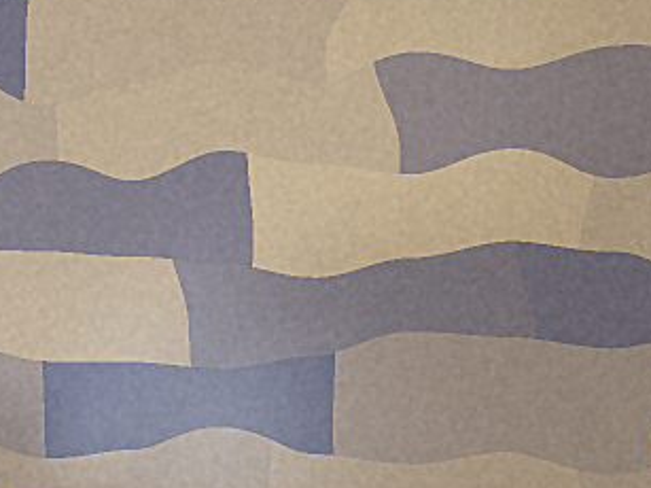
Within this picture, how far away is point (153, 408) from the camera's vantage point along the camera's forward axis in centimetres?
11.5

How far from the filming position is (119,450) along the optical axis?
4.50 inches

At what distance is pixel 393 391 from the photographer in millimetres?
118

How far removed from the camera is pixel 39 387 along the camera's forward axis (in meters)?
0.114

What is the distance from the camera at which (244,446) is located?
116mm

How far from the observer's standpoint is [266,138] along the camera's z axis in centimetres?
12.0
